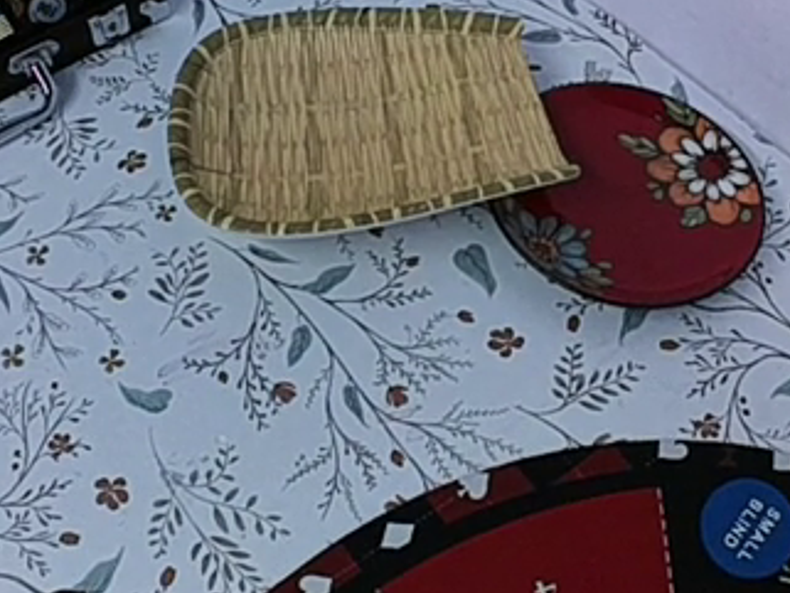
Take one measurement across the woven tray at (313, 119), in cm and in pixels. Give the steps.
Actual span ≈ 20.4 cm
Opposite edges: (171, 142), (534, 90)
Apparent span = √((534 - 171)² + (142 - 90)²) = 367 px
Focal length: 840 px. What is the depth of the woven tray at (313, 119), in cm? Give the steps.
Distance = focal length × actual span / apparent span = 840 × 20.4 / 367 = 46.7 cm
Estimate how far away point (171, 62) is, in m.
0.513
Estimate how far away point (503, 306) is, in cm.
41.8
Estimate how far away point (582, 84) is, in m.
0.495
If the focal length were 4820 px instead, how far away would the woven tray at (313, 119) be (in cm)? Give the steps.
Distance = focal length × actual span / apparent span = 4820 × 20.4 / 367 = 267.9 cm
